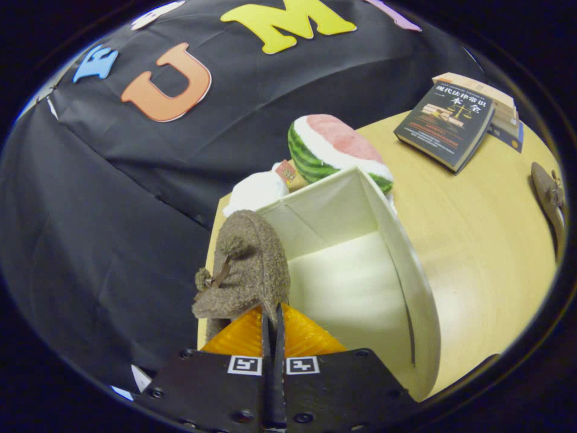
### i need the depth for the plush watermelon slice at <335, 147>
It's 296 millimetres away.

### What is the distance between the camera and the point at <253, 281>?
It's 135 millimetres away.

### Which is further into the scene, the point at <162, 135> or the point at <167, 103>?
I'd go with the point at <162, 135>.

